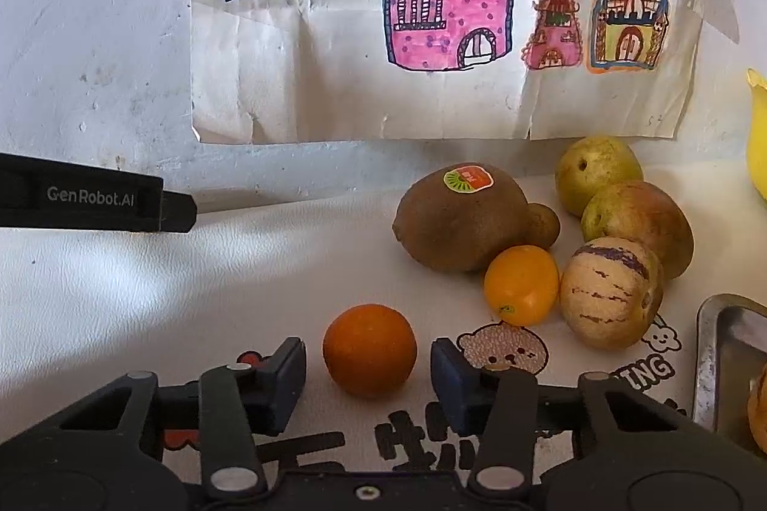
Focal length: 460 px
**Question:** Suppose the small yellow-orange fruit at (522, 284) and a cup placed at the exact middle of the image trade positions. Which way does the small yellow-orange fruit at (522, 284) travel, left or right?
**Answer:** Left.

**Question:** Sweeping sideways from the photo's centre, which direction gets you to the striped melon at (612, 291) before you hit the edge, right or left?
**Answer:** Right.

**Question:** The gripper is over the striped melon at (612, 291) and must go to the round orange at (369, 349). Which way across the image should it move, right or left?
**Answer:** Left.

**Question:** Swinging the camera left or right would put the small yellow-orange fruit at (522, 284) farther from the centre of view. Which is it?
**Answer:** Left.

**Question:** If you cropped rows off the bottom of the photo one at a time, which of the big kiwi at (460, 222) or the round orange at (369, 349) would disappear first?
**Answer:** The round orange.

